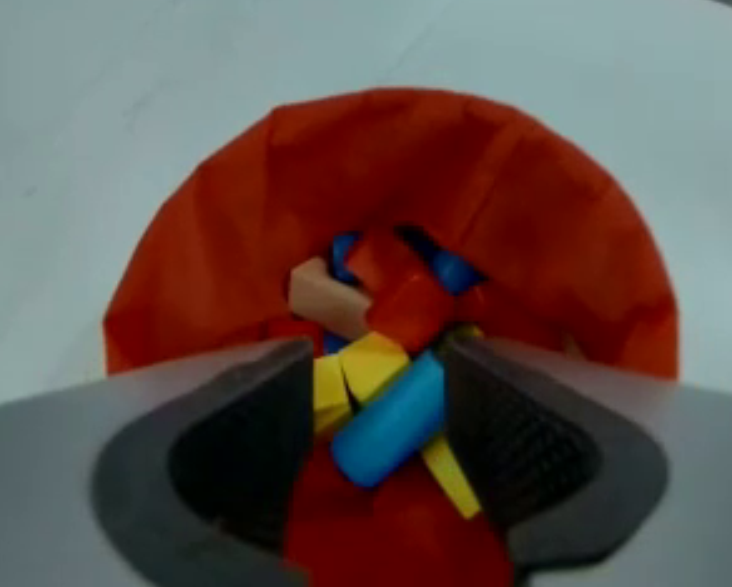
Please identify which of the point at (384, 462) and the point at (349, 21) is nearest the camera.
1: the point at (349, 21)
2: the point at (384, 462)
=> 2: the point at (384, 462)
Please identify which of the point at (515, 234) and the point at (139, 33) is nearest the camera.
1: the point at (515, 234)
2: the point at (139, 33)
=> 1: the point at (515, 234)
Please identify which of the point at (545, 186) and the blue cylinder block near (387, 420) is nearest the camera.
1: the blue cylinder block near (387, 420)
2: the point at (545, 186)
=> 2: the point at (545, 186)
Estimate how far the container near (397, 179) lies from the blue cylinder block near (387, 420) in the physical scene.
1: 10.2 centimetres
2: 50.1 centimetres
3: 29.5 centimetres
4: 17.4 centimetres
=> 1: 10.2 centimetres
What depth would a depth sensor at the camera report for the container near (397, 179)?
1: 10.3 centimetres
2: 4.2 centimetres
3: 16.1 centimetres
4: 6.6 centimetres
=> 3: 16.1 centimetres
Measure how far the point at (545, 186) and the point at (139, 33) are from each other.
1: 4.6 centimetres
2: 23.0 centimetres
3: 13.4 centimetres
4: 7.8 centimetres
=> 2: 23.0 centimetres
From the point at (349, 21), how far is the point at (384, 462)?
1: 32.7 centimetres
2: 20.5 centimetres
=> 1: 32.7 centimetres
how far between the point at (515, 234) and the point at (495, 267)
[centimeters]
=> 1.9 centimetres
